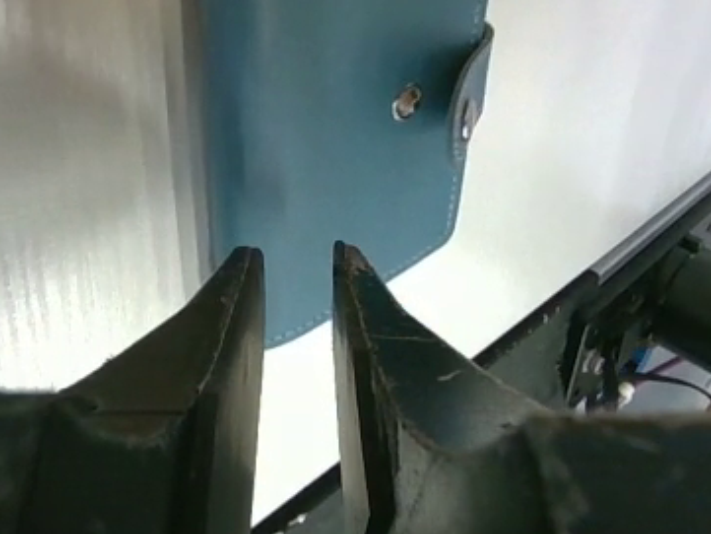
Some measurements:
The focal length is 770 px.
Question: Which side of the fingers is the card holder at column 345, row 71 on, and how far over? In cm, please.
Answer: My estimate is 1.0 cm right.

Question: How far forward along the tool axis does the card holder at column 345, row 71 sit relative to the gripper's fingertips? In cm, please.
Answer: Looks like 3.9 cm.

